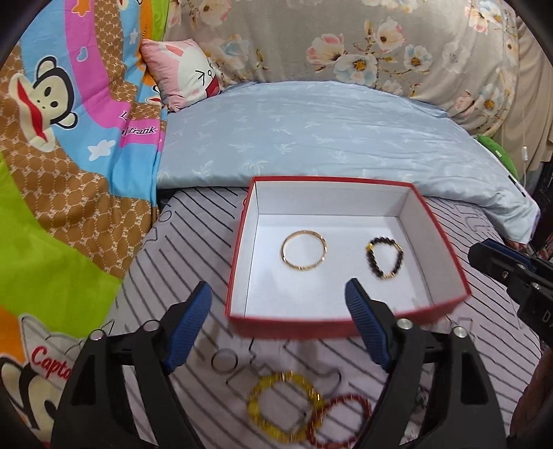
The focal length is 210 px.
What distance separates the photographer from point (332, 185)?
269 mm

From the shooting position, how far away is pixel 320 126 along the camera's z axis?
0.470 metres

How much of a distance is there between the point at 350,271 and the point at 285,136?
0.313 meters

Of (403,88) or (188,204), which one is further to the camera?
(403,88)

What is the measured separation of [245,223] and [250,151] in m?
0.203

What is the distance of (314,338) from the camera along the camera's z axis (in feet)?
0.583

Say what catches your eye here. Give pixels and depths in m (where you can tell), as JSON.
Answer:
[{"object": "dark bead bracelet", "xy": [384, 256]}, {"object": "red box", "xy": [294, 327], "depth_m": 0.147}, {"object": "pink bunny pillow", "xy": [186, 76], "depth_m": 0.606}, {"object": "red bead bracelet", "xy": [340, 419]}, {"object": "striped sheet", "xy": [194, 249], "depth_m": 0.261}, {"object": "gold bangle", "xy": [304, 249]}]

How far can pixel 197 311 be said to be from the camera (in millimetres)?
91

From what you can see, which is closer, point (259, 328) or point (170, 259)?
point (259, 328)

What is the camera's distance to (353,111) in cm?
60.0

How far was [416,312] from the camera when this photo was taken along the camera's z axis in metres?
0.132

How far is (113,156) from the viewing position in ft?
0.996

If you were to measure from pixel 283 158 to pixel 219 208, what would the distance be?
5.40 inches

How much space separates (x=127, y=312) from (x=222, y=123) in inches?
18.75

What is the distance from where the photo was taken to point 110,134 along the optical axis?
1.024 feet

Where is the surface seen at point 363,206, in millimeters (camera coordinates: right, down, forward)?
(125, -26, 289)

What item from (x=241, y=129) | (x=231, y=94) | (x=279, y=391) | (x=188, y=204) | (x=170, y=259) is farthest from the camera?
(x=231, y=94)

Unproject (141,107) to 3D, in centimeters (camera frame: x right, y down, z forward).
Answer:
(-39.7, -34.3, 46.1)
